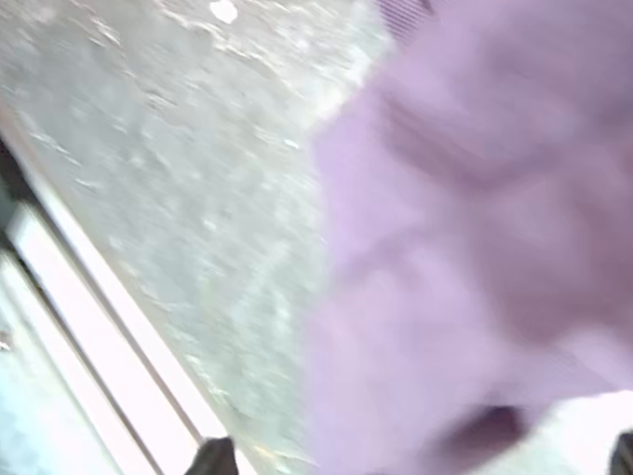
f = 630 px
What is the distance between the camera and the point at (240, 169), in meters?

0.238 meters.

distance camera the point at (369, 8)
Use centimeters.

19.2 centimeters.

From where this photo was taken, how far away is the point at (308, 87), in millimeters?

213 millimeters.

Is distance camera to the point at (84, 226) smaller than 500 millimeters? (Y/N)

Y.

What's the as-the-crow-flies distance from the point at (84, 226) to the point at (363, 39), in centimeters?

16.2 centimeters.

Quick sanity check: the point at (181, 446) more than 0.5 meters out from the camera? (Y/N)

N.

